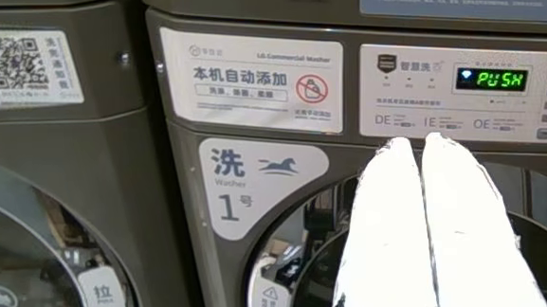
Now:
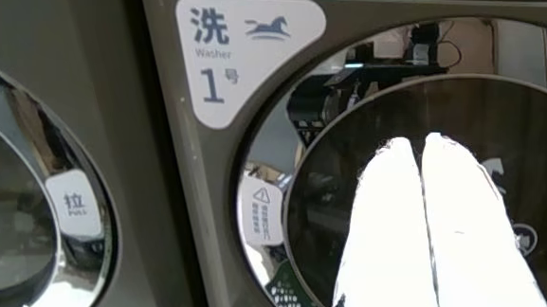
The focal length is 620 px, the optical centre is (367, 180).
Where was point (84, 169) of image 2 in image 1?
[113, 265]
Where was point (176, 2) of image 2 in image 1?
[199, 143]
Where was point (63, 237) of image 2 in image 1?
out of view
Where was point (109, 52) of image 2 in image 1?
[138, 173]
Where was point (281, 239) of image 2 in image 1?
out of view
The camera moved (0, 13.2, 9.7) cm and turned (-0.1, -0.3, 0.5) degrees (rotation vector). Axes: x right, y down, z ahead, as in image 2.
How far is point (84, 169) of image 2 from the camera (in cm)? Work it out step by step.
Same point in image 1: (113, 265)
Lens distortion: small
Corrected for the turn = (113, 265) rotated by (0.1, 0.3, -0.5) degrees = (118, 266)
Shift in y = 266 - 169 = 97 px
Pixels from centre = 266 - 180 = 86 px
Depth = (focal length * move down - pixels from centre * move ahead) / shift = (620 * 13.2 - 86 * 9.7) / 97 = (8184 - 834.2) / 97 = 7349.8 / 97 = 75.8 cm
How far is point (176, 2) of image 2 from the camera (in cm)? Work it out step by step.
Same point in image 1: (199, 143)
Lens distortion: small
Corrected for the turn = (199, 143) rotated by (0.1, 0.3, -0.5) degrees = (202, 143)
Shift in y = 143 - 2 = 141 px
Pixels from centre = 143 - 180 = -37 px
Depth = (focal length * move down - pixels from centre * move ahead) / shift = (620 * 13.2 - (-37) * 9.7) / 141 = (8184 - (-358.9)) / 141 = 8542.9 / 141 = 60.6 cm
